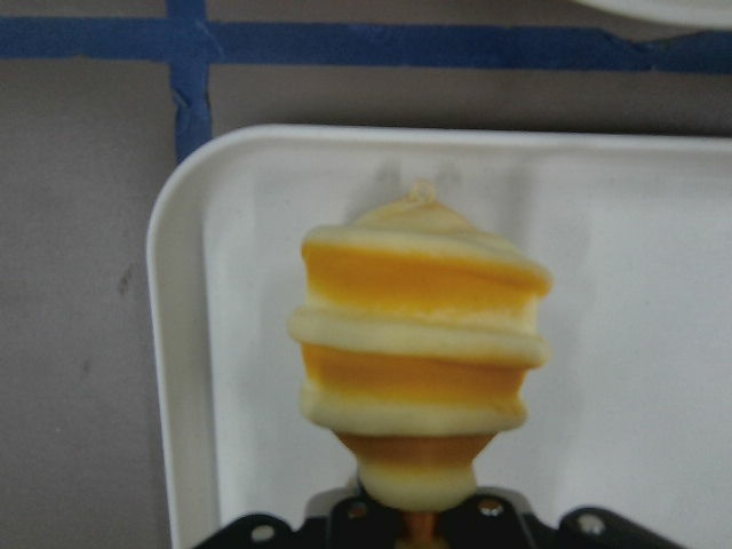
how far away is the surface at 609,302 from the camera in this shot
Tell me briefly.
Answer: The surface at 609,302 sits about 0.147 metres away.
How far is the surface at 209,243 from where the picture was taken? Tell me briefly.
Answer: Roughly 0.146 metres.
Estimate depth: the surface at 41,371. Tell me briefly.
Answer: I'd say 0.162 metres.
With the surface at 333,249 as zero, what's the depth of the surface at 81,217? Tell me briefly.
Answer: 0.030 metres behind.
